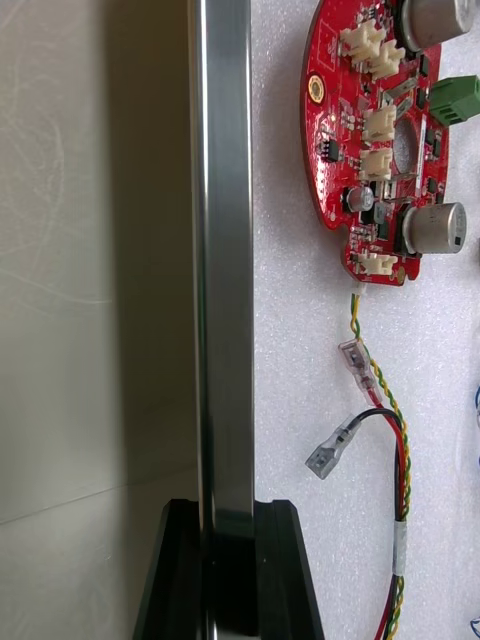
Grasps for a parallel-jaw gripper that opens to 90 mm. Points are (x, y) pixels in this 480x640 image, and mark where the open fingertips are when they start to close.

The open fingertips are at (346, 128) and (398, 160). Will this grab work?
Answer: Yes

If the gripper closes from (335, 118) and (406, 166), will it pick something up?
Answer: Yes

